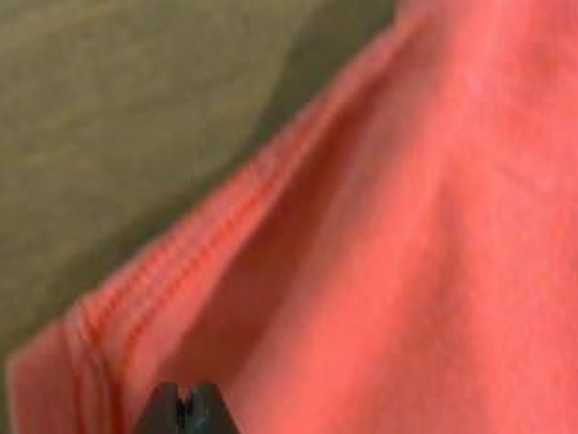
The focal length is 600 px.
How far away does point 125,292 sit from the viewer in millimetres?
120

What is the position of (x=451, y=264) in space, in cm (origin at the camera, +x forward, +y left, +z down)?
(12.9, -3.2, 0.9)

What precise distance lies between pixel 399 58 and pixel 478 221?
0.041m

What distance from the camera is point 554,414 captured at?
0.124 metres

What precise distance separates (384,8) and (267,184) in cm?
5.8

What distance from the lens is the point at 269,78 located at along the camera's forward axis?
145 millimetres

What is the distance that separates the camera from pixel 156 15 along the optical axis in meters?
0.149

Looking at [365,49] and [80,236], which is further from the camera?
[365,49]

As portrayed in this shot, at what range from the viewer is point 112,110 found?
0.456 feet

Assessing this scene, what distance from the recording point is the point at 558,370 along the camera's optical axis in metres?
0.126

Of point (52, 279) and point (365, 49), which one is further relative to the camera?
point (365, 49)

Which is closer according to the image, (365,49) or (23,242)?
(23,242)

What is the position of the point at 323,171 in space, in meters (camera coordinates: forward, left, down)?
(0.134, -0.007, -0.010)

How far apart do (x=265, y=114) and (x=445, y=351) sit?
6.4 centimetres

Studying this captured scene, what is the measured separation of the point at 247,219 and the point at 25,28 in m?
0.078

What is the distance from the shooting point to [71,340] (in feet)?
0.384

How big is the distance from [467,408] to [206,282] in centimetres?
5.5

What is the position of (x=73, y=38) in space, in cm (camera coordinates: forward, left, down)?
(14.5, 5.5, -4.5)

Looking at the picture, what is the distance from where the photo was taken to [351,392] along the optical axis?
0.391 ft

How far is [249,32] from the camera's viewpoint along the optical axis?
5.88 inches

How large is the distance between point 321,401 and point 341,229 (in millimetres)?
34
